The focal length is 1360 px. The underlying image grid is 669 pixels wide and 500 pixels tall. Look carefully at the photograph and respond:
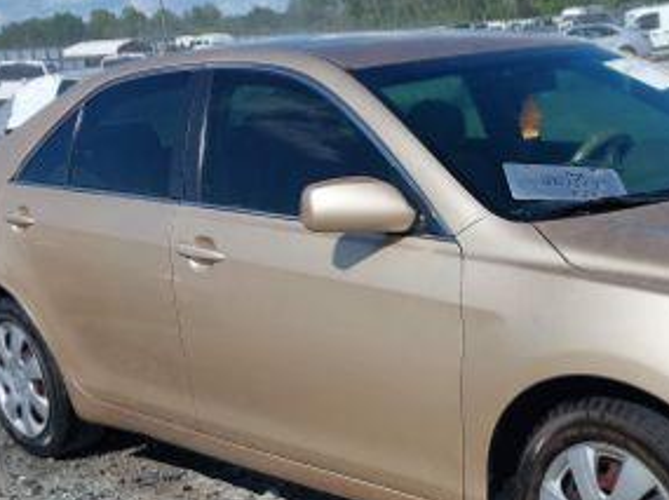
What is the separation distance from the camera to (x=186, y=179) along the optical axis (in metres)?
4.73

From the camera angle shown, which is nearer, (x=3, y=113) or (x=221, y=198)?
(x=221, y=198)

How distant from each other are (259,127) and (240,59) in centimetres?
30

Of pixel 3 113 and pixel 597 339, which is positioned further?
pixel 3 113

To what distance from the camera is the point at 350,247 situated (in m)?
4.01

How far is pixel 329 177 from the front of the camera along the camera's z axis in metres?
4.21

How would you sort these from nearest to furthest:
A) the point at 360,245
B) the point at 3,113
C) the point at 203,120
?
the point at 360,245 → the point at 203,120 → the point at 3,113

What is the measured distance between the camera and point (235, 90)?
185 inches

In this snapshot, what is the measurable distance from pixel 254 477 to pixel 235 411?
89cm

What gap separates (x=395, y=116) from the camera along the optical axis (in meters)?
4.09

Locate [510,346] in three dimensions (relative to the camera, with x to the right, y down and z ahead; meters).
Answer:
(0.46, 0.25, 3.54)

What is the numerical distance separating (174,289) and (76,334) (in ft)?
2.47

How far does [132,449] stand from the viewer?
5869mm

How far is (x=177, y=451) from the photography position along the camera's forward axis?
580cm

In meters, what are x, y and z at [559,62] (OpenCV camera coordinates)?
(0.77, -0.64, 4.65)

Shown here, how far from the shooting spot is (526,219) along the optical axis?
3.72 m

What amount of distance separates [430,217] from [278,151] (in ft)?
2.60

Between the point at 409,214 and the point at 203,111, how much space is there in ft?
3.98

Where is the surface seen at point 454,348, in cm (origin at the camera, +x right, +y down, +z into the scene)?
(32, 27, 370)

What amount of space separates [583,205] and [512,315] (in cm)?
47

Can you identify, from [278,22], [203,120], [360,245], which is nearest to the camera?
[360,245]

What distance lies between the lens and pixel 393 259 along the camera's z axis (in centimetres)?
388

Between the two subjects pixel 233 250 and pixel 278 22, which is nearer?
pixel 233 250
